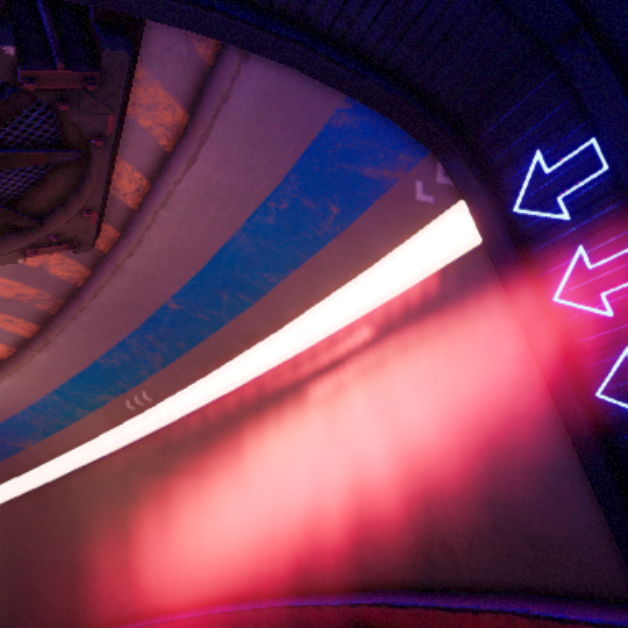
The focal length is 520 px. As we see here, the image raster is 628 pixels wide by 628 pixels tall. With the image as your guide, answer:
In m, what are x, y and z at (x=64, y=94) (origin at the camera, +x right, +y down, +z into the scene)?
(-3.00, -2.62, 6.83)

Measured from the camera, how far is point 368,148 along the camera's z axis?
8.99m

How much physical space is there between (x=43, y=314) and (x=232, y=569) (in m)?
9.82

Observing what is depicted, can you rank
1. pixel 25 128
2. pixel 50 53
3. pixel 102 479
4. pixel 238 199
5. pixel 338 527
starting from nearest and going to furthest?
1. pixel 50 53
2. pixel 25 128
3. pixel 238 199
4. pixel 338 527
5. pixel 102 479

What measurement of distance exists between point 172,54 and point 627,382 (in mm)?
7823

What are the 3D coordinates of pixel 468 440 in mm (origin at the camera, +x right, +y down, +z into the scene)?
(3021, 2487, 9885)

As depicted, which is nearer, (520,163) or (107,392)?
(520,163)

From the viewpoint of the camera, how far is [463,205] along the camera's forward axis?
9.16 m

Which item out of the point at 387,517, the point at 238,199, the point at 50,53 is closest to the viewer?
the point at 50,53

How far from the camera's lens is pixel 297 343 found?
45.8 feet

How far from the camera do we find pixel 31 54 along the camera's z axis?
628cm

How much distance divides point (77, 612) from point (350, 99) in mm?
22898

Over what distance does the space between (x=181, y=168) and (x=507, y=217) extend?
574 cm

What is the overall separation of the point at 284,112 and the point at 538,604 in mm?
9577

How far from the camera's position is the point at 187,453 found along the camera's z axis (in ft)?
57.6

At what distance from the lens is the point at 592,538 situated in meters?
8.11

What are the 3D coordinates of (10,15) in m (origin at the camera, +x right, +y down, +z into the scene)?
(-3.28, -3.21, 6.24)

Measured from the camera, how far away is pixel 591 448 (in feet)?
23.0

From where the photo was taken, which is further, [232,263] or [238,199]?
[232,263]

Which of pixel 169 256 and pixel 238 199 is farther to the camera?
pixel 169 256

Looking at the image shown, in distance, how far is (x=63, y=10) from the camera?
6538mm

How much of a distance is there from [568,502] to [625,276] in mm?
4162

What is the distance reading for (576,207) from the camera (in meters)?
6.76
